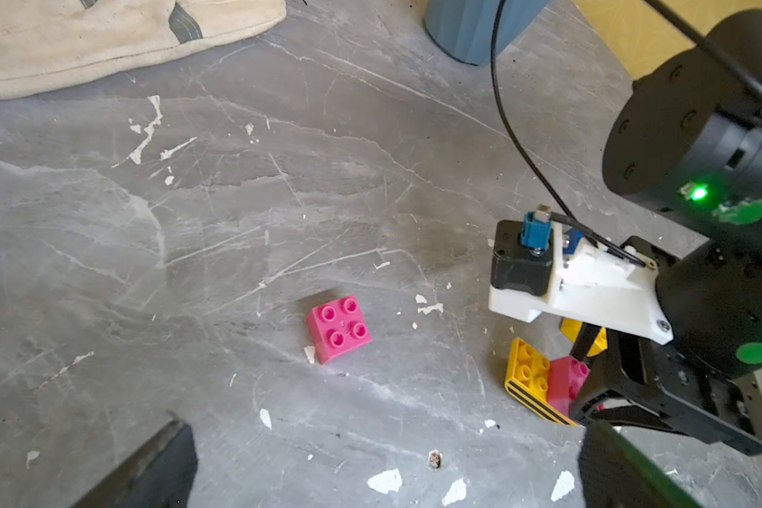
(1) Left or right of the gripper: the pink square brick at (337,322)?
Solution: left
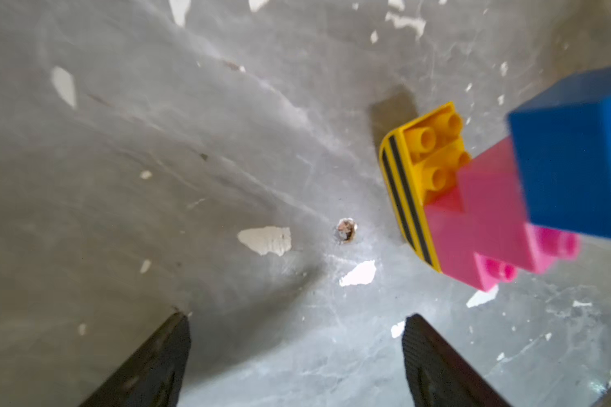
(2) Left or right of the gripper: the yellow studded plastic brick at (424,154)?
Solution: right
